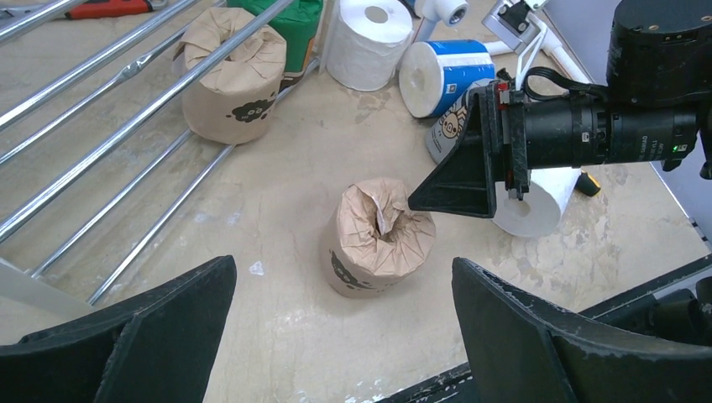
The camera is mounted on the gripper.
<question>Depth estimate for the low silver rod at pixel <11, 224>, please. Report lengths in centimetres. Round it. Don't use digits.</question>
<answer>Twenty-one centimetres</answer>
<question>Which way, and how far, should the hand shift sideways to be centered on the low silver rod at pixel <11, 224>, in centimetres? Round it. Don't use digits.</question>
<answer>Left: twenty centimetres</answer>
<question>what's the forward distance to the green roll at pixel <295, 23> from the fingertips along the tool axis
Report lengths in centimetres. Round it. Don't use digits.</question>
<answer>Thirty-five centimetres</answer>
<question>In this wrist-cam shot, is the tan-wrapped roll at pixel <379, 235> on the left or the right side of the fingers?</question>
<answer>Right</answer>
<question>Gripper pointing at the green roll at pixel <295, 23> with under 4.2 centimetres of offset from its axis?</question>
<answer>No</answer>
